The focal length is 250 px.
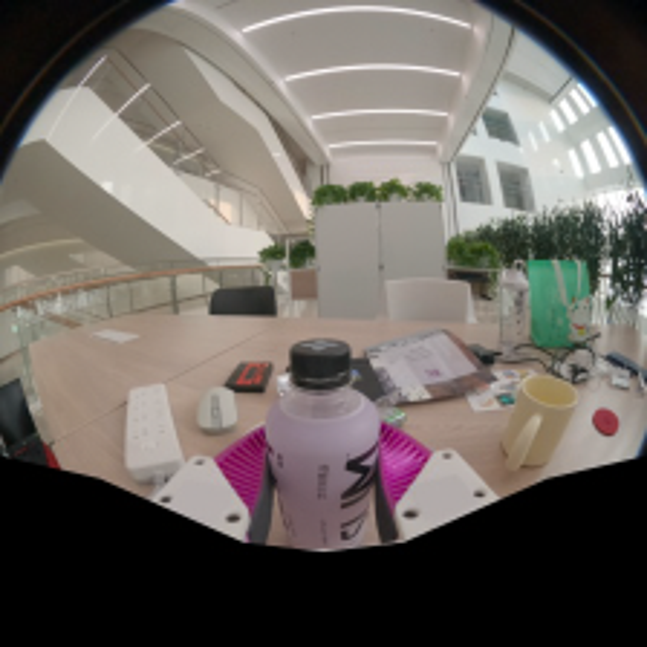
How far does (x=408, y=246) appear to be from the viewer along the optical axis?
273.2 centimetres

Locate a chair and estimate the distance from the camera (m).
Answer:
[246, 298], 1.507 m

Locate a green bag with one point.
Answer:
(553, 298)

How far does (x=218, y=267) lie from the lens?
3.94 m

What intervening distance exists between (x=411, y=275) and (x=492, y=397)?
2.63 metres

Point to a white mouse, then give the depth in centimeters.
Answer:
(220, 408), 32.0 centimeters

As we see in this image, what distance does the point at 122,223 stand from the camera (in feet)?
7.37

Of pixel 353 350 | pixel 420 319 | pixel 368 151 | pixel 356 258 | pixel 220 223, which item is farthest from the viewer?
pixel 368 151

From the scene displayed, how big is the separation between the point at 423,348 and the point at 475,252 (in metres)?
2.82

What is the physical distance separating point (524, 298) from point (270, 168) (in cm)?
671.4

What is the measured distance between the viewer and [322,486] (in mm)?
92

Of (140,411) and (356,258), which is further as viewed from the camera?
(356,258)

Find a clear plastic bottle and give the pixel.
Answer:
(322, 449)

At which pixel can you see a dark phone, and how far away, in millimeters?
(252, 376), 458 millimeters

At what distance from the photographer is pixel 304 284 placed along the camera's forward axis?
3275 millimetres

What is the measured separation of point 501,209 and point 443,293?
23.805 ft

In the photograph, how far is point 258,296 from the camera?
1503 mm

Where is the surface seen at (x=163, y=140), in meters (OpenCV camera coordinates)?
(-3.586, -4.032, 3.466)

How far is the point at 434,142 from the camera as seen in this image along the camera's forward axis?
5869mm

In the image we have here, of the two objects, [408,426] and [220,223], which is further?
[220,223]

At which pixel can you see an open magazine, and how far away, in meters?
(428, 362), 0.473 meters

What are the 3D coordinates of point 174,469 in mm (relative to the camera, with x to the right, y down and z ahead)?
(-162, 158, 198)

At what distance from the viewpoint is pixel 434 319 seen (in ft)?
3.29
